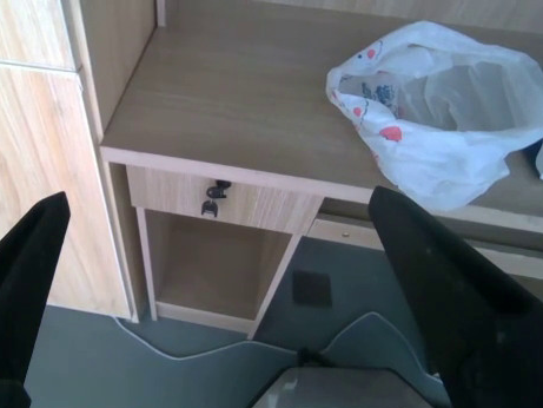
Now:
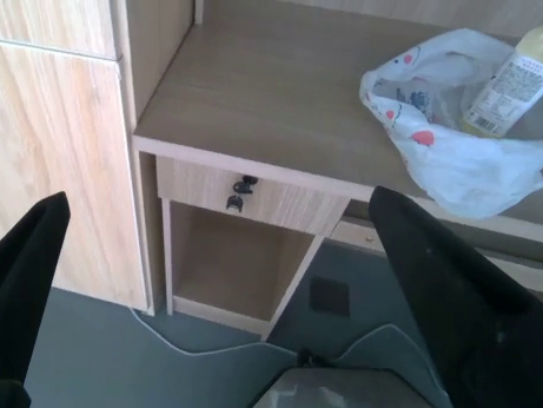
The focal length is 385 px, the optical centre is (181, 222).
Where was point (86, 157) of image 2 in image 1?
[54, 171]
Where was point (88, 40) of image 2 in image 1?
[45, 52]
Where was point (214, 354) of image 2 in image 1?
[202, 357]
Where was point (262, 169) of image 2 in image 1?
[234, 173]
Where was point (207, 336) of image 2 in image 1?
[194, 339]
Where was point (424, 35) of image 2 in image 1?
[385, 29]
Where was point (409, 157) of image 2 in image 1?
[379, 153]
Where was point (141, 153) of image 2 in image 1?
[111, 164]
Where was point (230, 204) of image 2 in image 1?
[205, 209]
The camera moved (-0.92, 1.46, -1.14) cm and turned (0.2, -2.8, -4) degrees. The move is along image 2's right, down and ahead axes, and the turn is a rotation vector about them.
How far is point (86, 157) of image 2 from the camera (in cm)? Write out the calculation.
In image 1: (54, 171)
Lens distortion: small
Corrected for the turn = (54, 171) rotated by (-0.2, 2.8, 4) degrees = (78, 165)
Disparity in x = 78 - 86 = -8 px, too small to triangulate
Depth ≈ 60.7 cm
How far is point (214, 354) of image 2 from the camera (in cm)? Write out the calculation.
In image 1: (202, 357)
Lens distortion: small
Corrected for the turn = (202, 357) rotated by (-0.2, 2.8, 4) degrees = (211, 361)
Disparity in y = 361 - 354 = 7 px, too small to triangulate
Depth ≈ 107.3 cm
